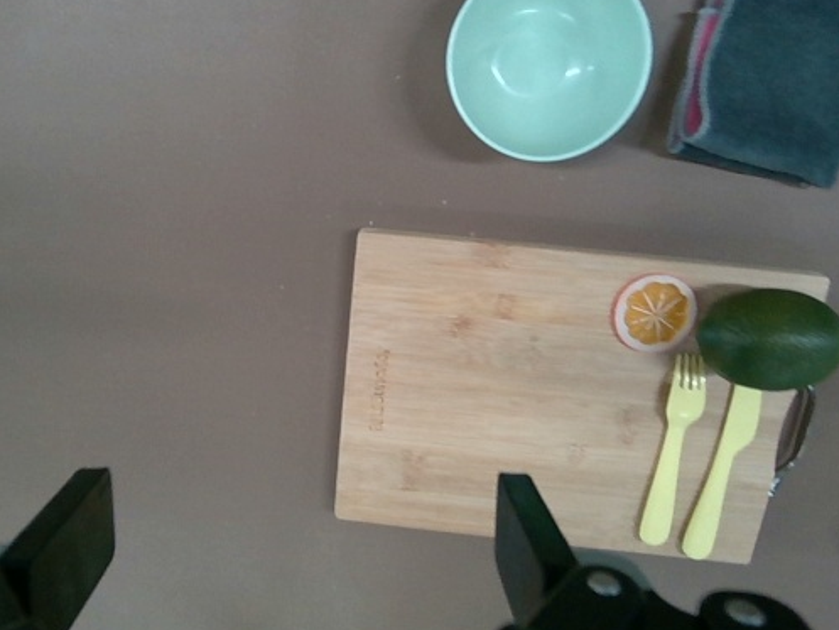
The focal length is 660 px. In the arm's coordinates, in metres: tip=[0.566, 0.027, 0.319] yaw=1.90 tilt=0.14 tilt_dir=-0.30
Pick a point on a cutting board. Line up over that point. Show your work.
Cutting board: at (490, 367)
Going straight down, the gripper lands at: (369, 236)
Error right in the image ≈ 0.089 m
Error up in the image ≈ -0.098 m
Image right, in the arm's axes = (cos(yaw), sin(yaw)) = (cos(1.90), sin(1.90)) = (-0.323, 0.946)
Image up, in the arm's axes = (-sin(yaw), cos(yaw)) = (-0.946, -0.323)
Move = error right * image right + error up * image up = 0.089 * (-0.323, 0.946) + (-0.098) * (-0.946, -0.323) = (0.064, 0.116) m
Target = tip + move = (0.566, 0.027) + (0.064, 0.116) = (0.630, 0.143) m
Length of the move = sqrt(0.064^2 + 0.116^2) = 0.132 m
Lined up before the move (within 0.02 m)? 0.132 >= 0.02, so no
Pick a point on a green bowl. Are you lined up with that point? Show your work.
Green bowl: at (549, 46)
Going straight down, the gripper lands at: (369, 236)
Error right in the image ≈ 0.118 m
Error up in the image ≈ 0.128 m
Image right, in the arm's axes = (cos(yaw), sin(yaw)) = (cos(1.90), sin(1.90)) = (-0.323, 0.946)
Image up, in the arm's axes = (-sin(yaw), cos(yaw)) = (-0.946, -0.323)
Move = error right * image right + error up * image up = 0.118 * (-0.323, 0.946) + 0.128 * (-0.946, -0.323) = (-0.159, 0.070) m
Target = tip + move = (0.566, 0.027) + (-0.159, 0.070) = (0.407, 0.097) m
Length of the move = sqrt((-0.159)^2 + 0.070^2) = 0.174 m
Lined up (within 0.02 m)? 0.174 >= 0.02, so no
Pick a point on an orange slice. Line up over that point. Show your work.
Orange slice: at (655, 311)
Going straight down, the gripper lands at: (369, 236)
Error right in the image ≈ 0.201 m
Error up in the image ≈ -0.052 m
Image right, in the arm's axes = (cos(yaw), sin(yaw)) = (cos(1.90), sin(1.90)) = (-0.323, 0.946)
Image up, in the arm's axes = (-sin(yaw), cos(yaw)) = (-0.946, -0.323)
Move = error right * image right + error up * image up = 0.201 * (-0.323, 0.946) + (-0.052) * (-0.946, -0.323) = (-0.016, 0.207) m
Target = tip + move = (0.566, 0.027) + (-0.016, 0.207) = (0.550, 0.234) m
Length of the move = sqrt((-0.016)^2 + 0.207^2) = 0.208 m
Lined up before the move (within 0.02 m)? 0.208 >= 0.02, so no
